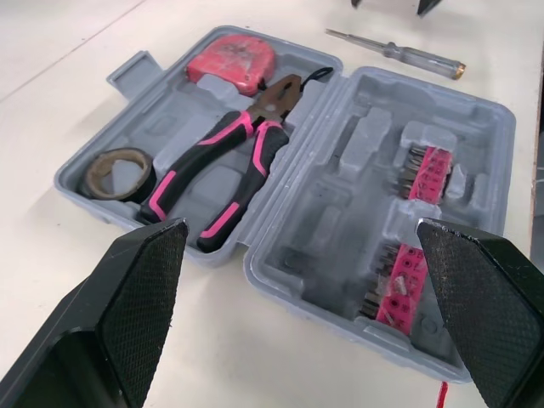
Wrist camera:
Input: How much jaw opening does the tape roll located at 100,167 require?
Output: ~4.4 cm
